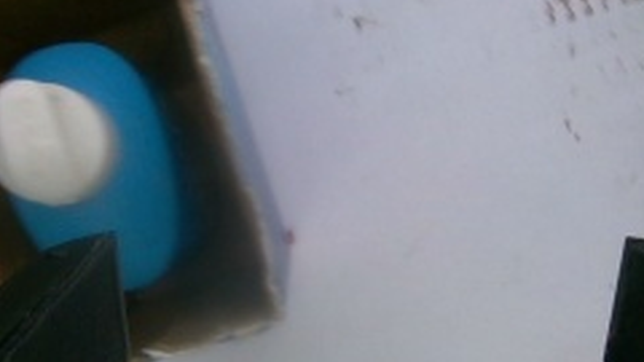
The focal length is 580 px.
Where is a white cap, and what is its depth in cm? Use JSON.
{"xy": [52, 143], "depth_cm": 15.3}
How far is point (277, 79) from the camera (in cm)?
35.1
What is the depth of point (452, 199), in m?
0.36
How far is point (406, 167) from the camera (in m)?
0.36
